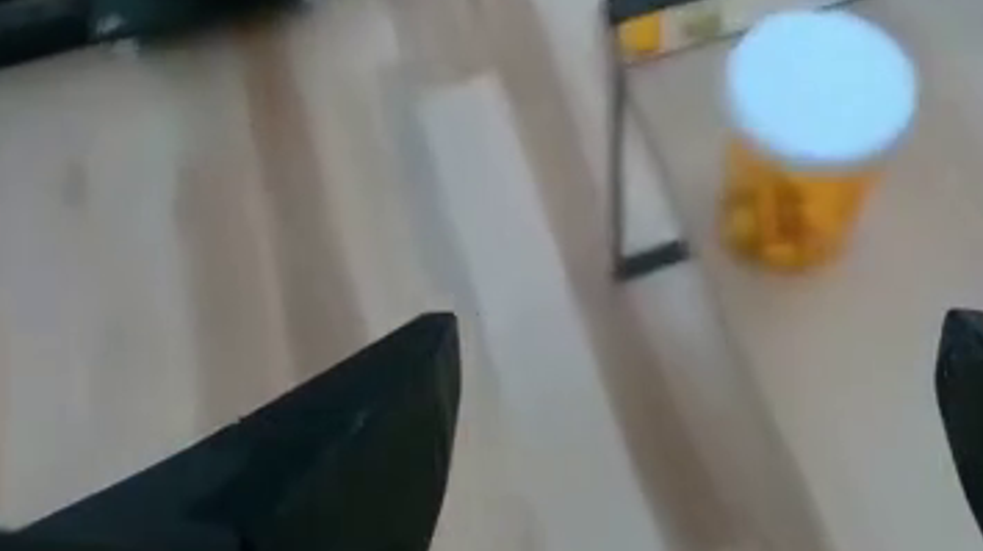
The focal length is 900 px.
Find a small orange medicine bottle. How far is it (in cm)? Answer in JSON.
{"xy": [821, 73], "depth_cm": 22.2}
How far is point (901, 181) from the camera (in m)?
0.28
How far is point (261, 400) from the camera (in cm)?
40.2
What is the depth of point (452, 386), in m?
0.10
